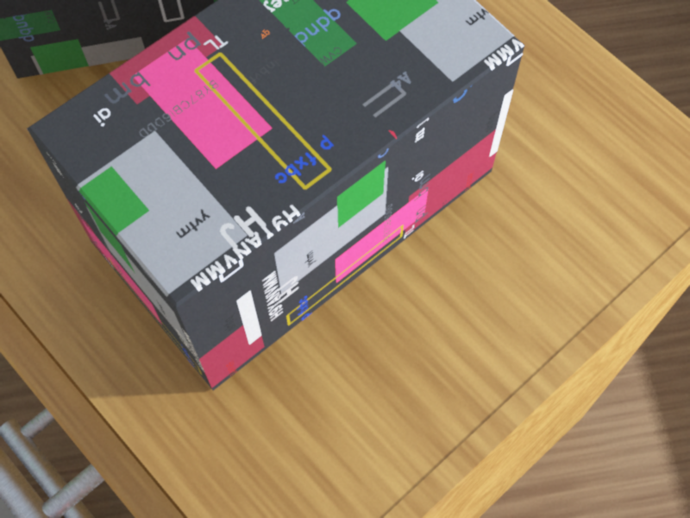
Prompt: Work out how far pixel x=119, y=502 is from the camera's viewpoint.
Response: 60.2cm or so.

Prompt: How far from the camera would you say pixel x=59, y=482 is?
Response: About 52.6cm.

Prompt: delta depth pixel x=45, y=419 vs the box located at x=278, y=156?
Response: Estimated 27.2cm.

